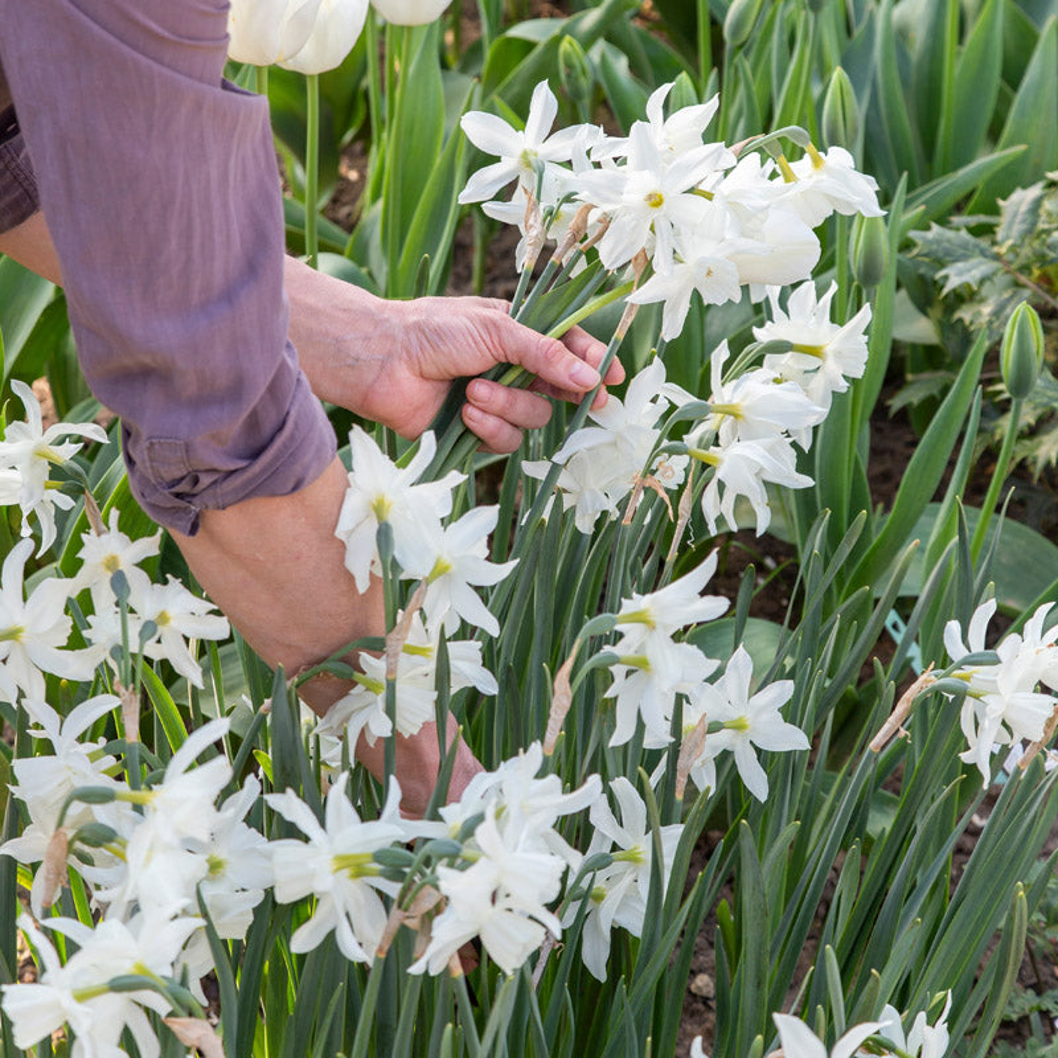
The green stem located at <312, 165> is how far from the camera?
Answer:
Approx. 1920 millimeters
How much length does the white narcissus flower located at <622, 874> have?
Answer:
Approx. 110 millimeters
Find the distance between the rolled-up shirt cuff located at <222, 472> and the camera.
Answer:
Approx. 1064 millimeters
